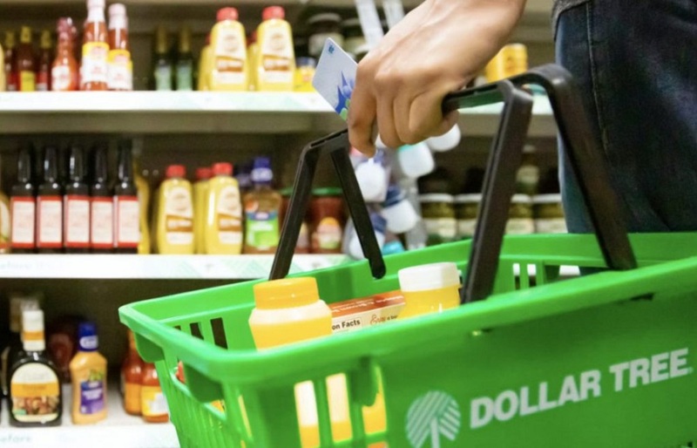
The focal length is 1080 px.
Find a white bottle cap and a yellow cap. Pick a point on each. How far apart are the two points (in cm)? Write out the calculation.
White bottle cap: at (429, 277), depth ≈ 91.8 cm
Yellow cap: at (286, 293), depth ≈ 85.9 cm
Offset in the image plane ≈ 11.9 cm
Depth offset = 91.8 - 85.9 = 5.9 cm
Total distance = √(offset in the image plane² + depth offset²) = √(11.9² + 5.9²) = 13.3 cm
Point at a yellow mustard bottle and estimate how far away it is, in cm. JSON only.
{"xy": [88, 377], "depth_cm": 214.1}
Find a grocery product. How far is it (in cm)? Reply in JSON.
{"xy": [34, 379], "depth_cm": 209.7}
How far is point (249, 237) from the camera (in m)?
2.17
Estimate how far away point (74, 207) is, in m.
2.11
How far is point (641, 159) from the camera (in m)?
1.05
